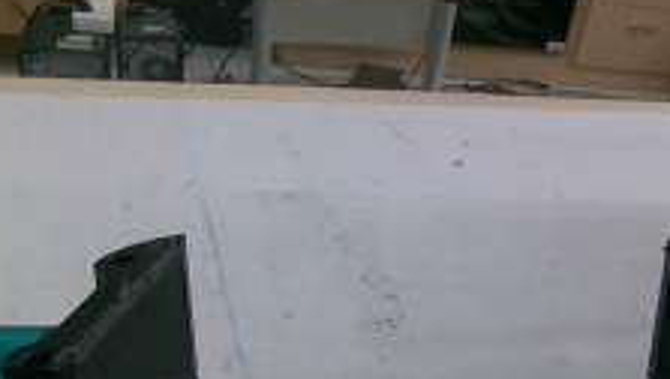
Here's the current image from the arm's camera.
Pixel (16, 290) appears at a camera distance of 23 cm.
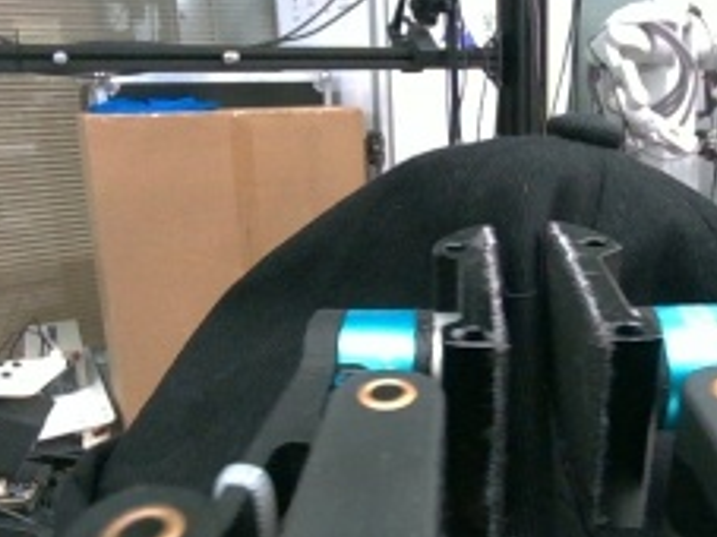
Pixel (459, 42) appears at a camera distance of 128 cm.
